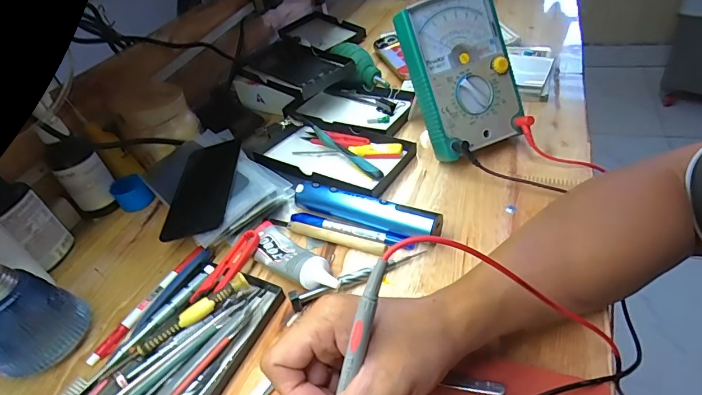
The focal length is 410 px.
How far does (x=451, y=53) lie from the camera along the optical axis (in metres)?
0.431

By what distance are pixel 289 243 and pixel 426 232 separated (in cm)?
13.4

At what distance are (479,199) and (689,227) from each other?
167 millimetres

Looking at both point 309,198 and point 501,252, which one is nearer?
point 501,252

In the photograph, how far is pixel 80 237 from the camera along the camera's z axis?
1.576 ft

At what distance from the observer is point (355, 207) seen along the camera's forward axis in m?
0.406

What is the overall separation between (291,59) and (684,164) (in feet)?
1.668

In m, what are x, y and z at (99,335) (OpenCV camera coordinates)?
(-0.224, 0.123, 0.366)

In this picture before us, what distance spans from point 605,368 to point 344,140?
35.5 cm

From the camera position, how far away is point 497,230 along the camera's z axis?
1.255 ft

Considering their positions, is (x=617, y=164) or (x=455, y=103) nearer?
(x=455, y=103)

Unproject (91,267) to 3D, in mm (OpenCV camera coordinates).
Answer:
(-277, 75, 437)

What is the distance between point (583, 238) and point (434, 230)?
0.395 feet

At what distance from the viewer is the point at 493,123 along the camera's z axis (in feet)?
1.464

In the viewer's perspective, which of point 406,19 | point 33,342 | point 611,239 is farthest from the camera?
point 406,19

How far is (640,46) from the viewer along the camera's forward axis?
68.16 inches

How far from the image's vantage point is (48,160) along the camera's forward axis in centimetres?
46.0

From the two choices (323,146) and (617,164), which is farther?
(617,164)

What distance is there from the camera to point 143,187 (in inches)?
18.99

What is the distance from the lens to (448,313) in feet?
0.828

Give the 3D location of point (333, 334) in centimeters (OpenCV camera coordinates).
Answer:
(-1.0, 7.7, 22.9)

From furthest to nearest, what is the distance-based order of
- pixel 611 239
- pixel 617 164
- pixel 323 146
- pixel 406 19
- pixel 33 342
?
pixel 617 164 > pixel 323 146 > pixel 406 19 > pixel 33 342 > pixel 611 239

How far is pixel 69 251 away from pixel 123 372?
0.213m
